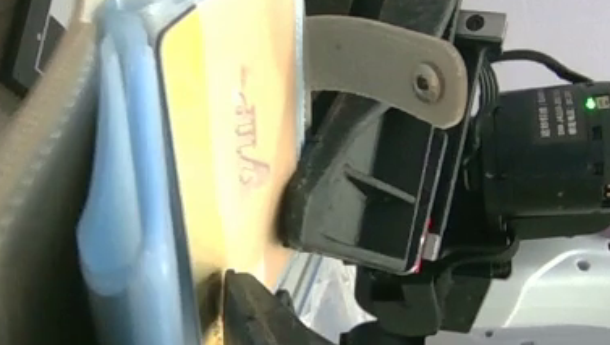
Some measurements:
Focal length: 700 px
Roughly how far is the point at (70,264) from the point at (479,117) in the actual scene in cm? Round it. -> 26cm
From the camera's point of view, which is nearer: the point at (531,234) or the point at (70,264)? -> The point at (70,264)
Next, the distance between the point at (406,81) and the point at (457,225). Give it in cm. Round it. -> 16cm
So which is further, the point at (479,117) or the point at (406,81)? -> The point at (479,117)
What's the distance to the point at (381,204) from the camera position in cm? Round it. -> 23cm
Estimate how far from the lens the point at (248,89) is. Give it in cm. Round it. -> 14cm
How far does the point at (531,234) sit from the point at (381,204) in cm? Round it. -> 14cm
